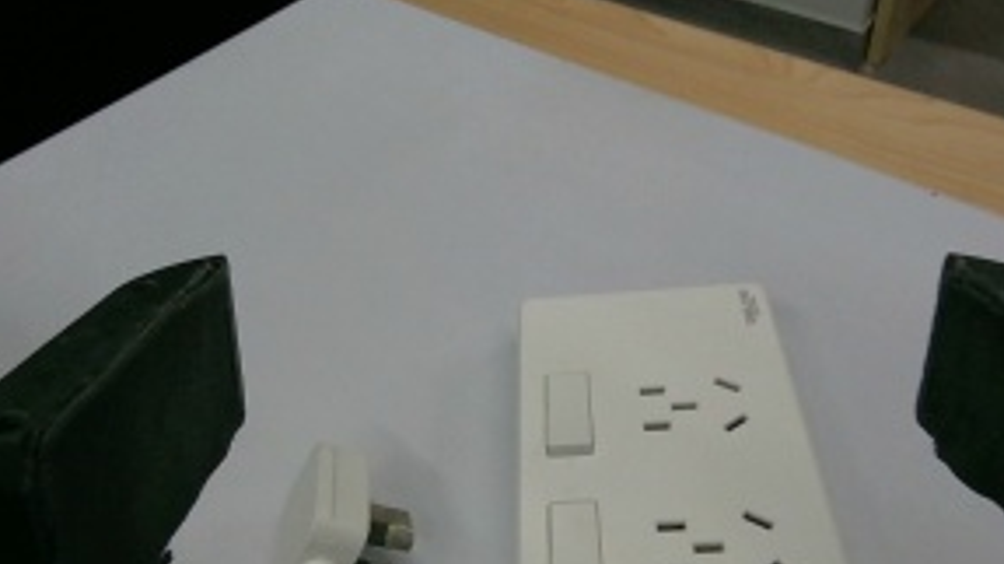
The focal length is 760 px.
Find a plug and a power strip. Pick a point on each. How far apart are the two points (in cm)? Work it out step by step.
Plug: pixel (337, 516), depth ~ 20.7 cm
Power strip: pixel (683, 499), depth ~ 21.1 cm
Offset across the image ~ 9.5 cm
Depth offset = 21.1 - 20.7 = 0.4 cm
Distance = sqrt(offset across the image**2 + depth offset**2) = sqrt(9.5**2 + 0.4**2) = 9.5 cm
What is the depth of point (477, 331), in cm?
29.5
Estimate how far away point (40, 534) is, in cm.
5.9
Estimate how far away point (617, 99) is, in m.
0.394
